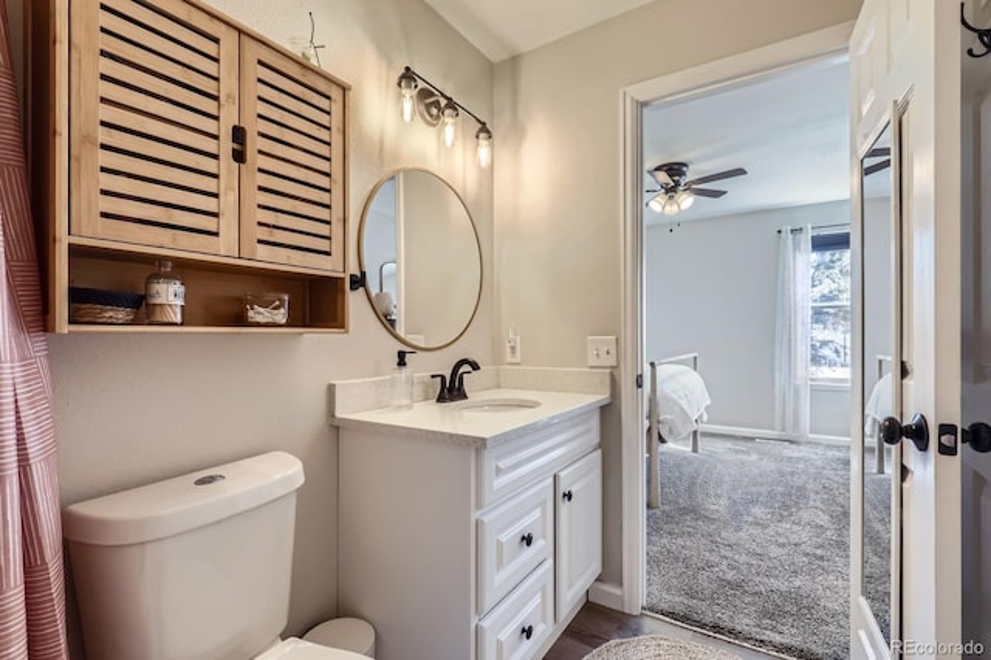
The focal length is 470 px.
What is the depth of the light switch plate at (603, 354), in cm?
199.6
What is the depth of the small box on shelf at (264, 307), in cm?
124.3
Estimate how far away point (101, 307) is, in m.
0.908
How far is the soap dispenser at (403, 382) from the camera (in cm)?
167.8
